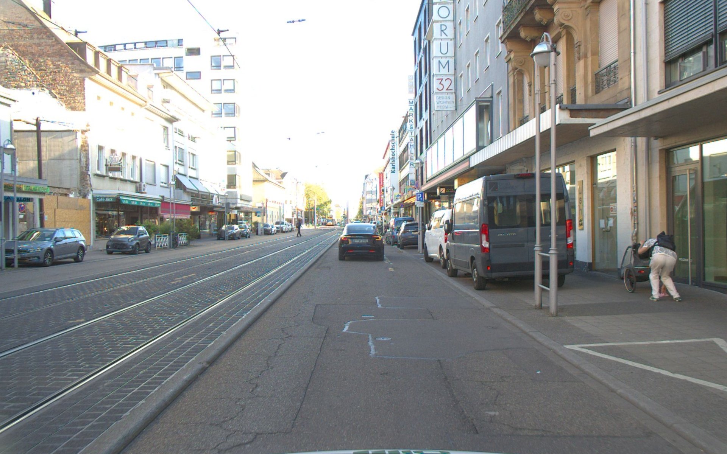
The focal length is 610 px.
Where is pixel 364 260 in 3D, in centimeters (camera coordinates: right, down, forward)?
(-21, 138, 2382)

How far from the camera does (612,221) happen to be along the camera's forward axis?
17.4 m

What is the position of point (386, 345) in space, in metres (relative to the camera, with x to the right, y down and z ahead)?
(0.22, 1.46, 7.68)

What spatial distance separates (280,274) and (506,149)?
8671mm

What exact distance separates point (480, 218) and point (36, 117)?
33874mm

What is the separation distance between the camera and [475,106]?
28.9 meters

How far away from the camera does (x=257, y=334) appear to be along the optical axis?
8246 millimetres

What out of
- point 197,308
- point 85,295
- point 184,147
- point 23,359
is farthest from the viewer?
point 184,147

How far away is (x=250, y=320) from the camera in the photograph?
9023mm

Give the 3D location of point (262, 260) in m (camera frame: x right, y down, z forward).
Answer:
(-4.05, 1.37, 23.25)

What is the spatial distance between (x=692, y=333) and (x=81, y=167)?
3720cm

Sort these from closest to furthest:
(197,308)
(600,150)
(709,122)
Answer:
(197,308), (709,122), (600,150)

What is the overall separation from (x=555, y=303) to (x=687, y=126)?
5.01 m

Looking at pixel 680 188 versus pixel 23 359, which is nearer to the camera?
pixel 23 359

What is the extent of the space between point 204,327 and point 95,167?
34119 millimetres

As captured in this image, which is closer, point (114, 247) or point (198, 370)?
point (198, 370)

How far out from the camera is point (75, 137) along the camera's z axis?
37534 millimetres

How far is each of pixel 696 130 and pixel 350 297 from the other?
7524 mm

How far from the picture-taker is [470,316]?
10.1 m

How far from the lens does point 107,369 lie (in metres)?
6.06

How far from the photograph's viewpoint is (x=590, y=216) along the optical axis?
679 inches

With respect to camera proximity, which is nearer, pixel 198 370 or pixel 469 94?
pixel 198 370

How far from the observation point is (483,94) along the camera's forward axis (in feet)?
100
